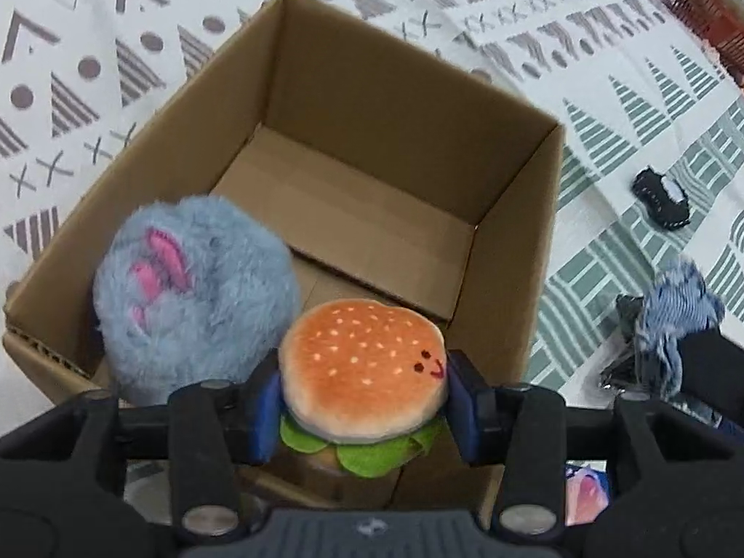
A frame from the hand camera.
Assuming they are the same real size, which would fill more of this camera's frame, the plush hamburger or the grey-blue plush toy?
=> the plush hamburger
After a quarter turn counterclockwise, is the plush hamburger below or above the grey-blue plush toy?
=> above
Under the convention that brightness falls off with distance from the lens in a depth image, which object shows up more brightly, the grey-blue plush toy or the plush hamburger?
=> the plush hamburger
Suppose the grey-blue plush toy and the plush hamburger swapped spots. In the image, which side of the plush hamburger would the grey-blue plush toy then be on: left or right?
=> right
If the photo were rotated 180 degrees, which side would the red basket at column 692, row 5 end up on, left or right?
=> left
